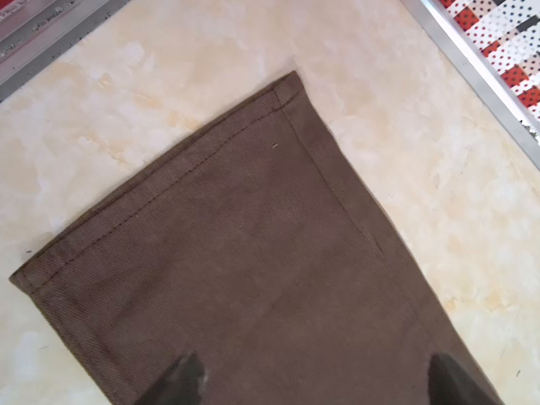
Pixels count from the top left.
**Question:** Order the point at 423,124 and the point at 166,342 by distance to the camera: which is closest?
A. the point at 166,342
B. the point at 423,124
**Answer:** A

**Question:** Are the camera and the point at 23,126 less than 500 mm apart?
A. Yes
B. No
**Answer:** A

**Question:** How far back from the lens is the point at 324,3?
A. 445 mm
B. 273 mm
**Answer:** B

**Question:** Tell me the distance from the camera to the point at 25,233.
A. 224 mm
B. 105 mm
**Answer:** A

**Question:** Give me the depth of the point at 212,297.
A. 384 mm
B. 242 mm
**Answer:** B

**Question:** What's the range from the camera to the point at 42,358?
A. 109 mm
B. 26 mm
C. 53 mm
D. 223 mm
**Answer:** D

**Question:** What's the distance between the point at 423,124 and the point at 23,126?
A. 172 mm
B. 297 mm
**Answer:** B

